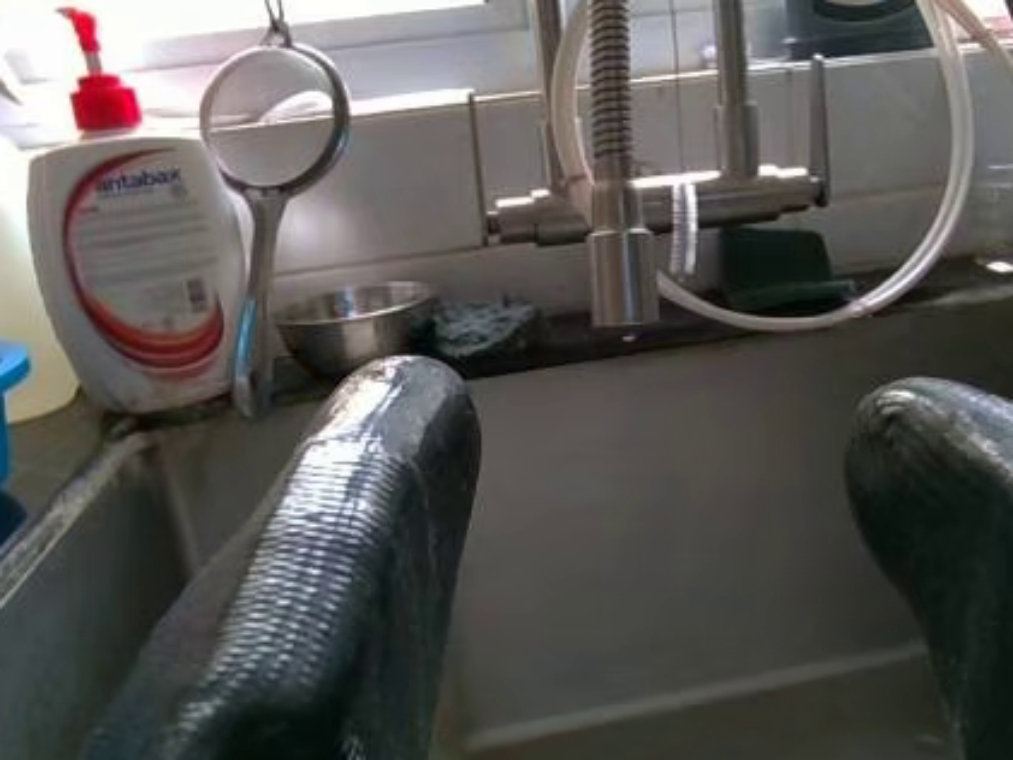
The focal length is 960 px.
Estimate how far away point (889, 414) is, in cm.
9.3
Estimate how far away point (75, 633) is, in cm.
35.8
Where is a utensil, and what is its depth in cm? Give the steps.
Position in the image: (342, 330)
Edges: (290, 350), (436, 301)
Apparent size = √((436 − 290)² + (350 − 301)²) = 154 px
True size ≈ 7.8 cm
Distance from the camera = focal length × true size ÷ apparent size = 960 × 7.8 ÷ 154 = 48.6 cm
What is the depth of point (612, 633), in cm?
55.5
